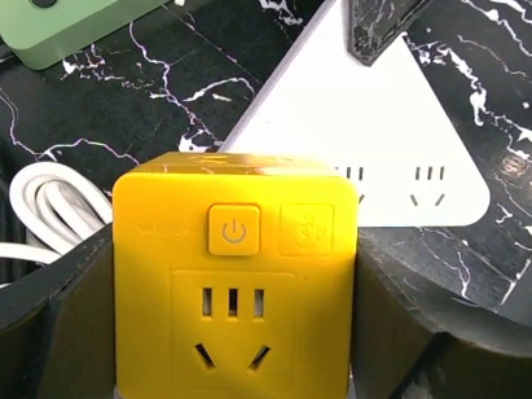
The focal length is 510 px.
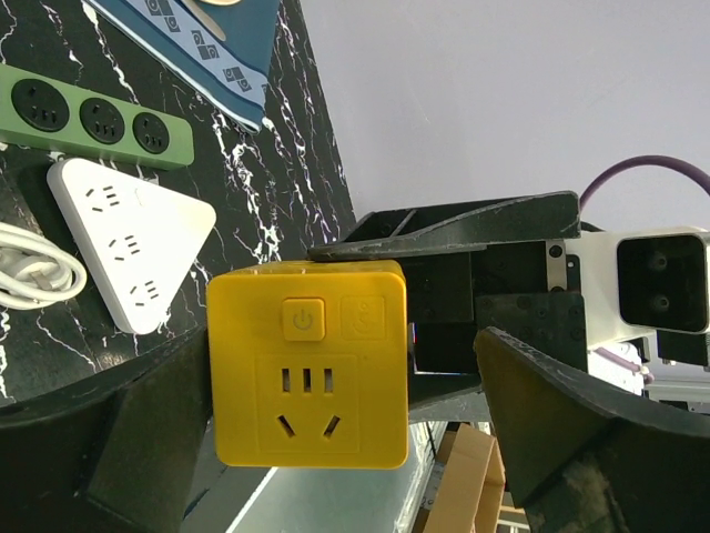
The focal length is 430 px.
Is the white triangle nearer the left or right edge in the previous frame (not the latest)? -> Right
